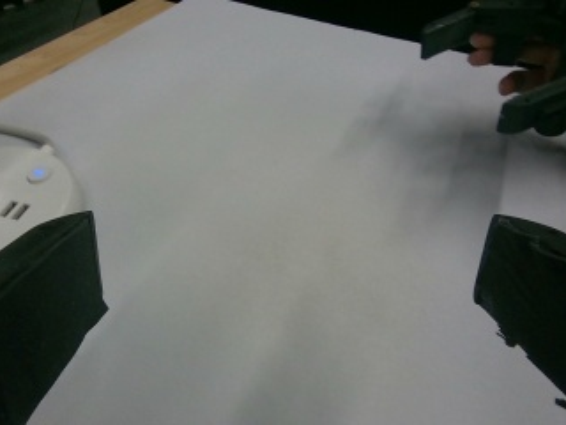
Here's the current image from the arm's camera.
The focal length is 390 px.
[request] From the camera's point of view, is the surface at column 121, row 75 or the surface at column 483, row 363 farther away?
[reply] The surface at column 121, row 75.
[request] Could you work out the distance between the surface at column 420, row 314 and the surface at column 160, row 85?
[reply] 325 mm.
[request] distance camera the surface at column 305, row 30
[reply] 507 mm.
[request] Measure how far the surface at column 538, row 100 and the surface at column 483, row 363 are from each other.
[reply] 155 mm.
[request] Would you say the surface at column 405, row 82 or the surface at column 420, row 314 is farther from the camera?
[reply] The surface at column 405, row 82.
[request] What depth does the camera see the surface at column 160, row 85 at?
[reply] 392 mm.
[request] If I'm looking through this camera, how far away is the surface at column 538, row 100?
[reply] 235 mm.
